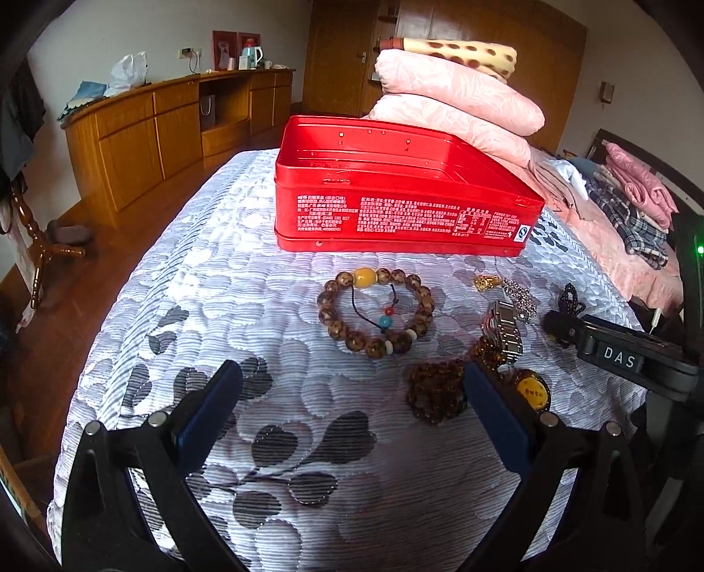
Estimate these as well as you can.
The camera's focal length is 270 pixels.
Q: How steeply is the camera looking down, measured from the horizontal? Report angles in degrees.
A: 44°
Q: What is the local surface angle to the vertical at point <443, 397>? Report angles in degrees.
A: 62°
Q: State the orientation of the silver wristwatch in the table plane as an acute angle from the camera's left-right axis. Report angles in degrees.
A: 78°
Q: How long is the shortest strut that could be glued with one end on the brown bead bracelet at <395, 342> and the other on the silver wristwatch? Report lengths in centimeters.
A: 4.5 centimetres
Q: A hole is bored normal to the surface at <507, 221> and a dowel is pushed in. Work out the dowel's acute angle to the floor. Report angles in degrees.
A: 1°
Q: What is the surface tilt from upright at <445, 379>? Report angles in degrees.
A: 86°
